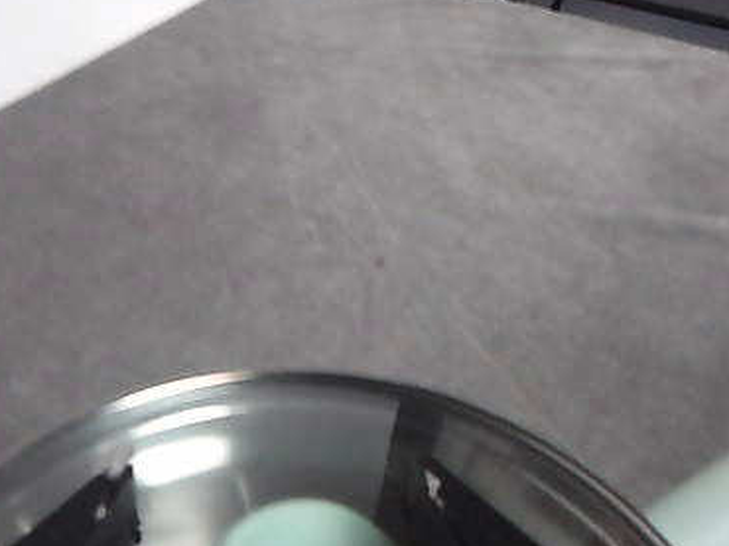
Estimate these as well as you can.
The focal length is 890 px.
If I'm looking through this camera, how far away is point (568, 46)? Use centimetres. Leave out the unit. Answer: 69.7
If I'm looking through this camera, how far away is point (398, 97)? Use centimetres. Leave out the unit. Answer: 62.0
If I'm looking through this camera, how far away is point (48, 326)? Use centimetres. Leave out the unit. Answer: 41.6
